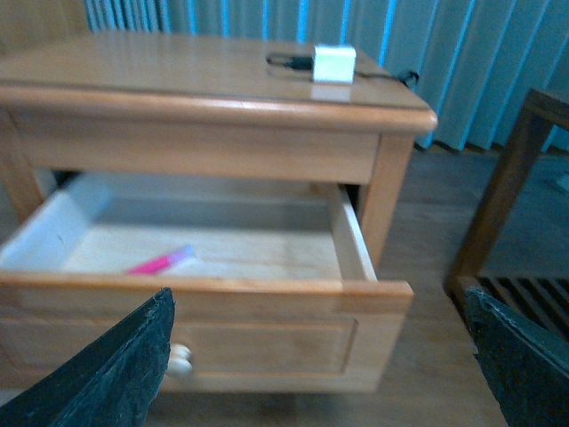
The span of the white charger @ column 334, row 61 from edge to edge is 4.8 cm.
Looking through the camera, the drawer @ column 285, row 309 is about 27.2 cm away.
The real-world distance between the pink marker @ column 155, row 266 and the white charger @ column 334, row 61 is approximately 31.6 cm.
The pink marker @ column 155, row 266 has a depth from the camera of 41.4 cm.
